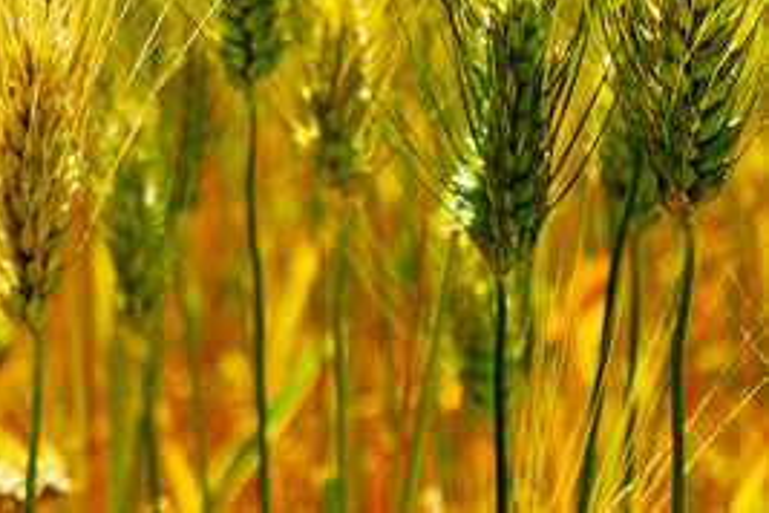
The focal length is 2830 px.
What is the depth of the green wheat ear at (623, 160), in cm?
62.1
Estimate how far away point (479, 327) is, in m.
0.655
